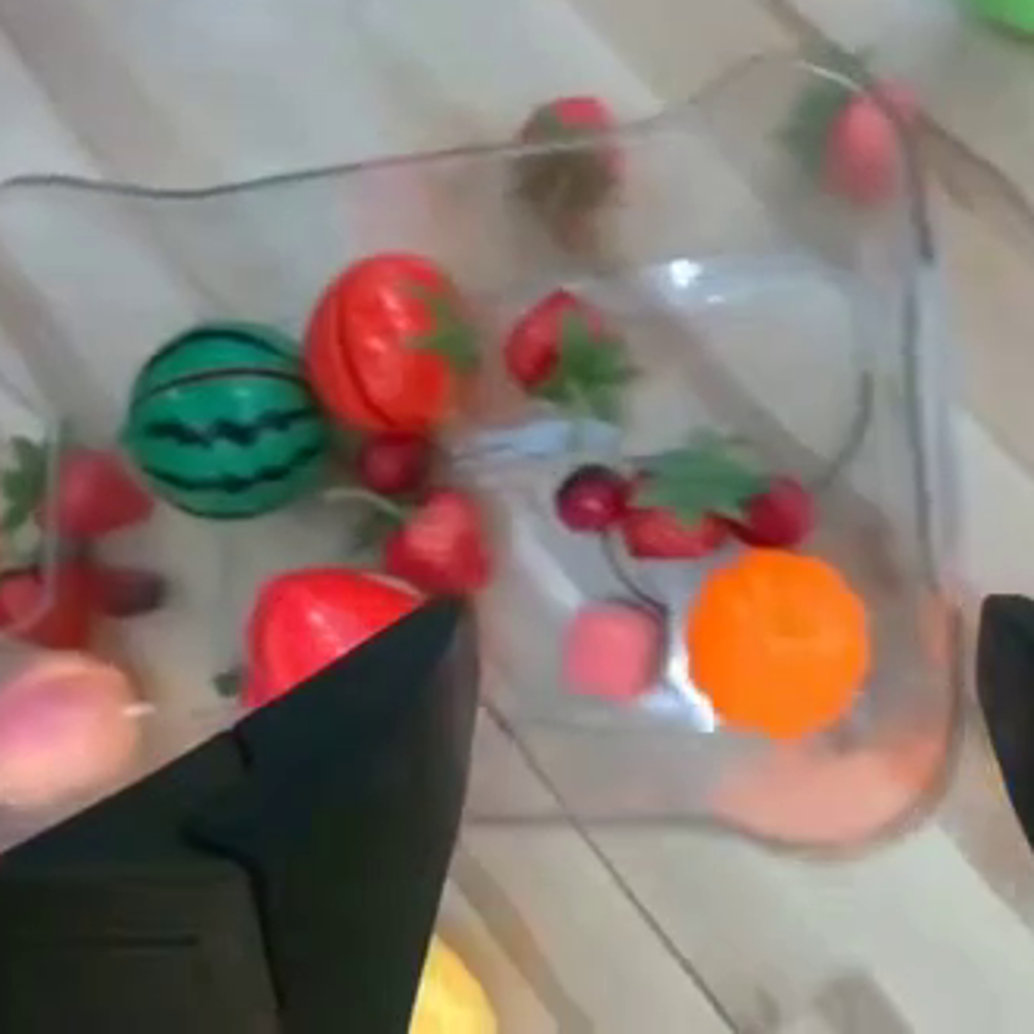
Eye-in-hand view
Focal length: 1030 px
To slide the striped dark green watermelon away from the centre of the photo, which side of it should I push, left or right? right
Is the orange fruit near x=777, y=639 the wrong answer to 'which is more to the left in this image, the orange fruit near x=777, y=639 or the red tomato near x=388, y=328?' yes
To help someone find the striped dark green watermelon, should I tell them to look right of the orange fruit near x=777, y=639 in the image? no
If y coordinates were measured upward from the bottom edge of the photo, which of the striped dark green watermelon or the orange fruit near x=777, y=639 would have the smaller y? the orange fruit
